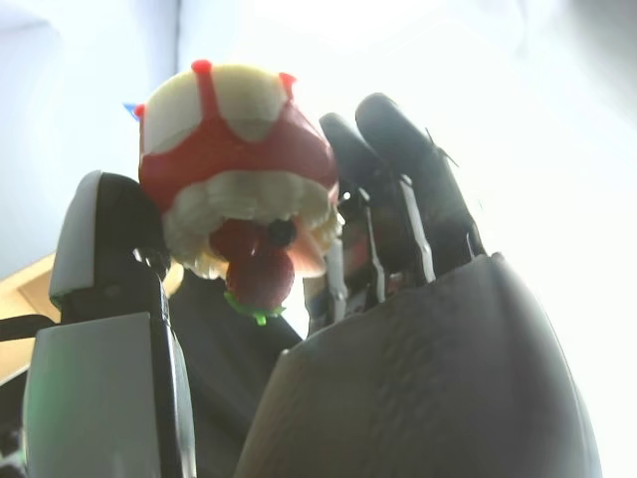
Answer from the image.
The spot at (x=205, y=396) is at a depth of 82.1cm.
